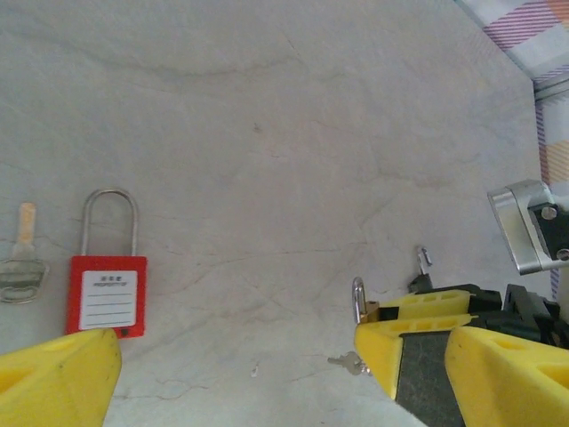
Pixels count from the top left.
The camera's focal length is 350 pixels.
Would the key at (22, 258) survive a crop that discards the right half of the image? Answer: yes
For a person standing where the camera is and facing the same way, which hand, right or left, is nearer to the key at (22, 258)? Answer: left
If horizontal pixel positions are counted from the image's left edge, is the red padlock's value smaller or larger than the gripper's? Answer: smaller
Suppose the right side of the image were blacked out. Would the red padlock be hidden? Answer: no
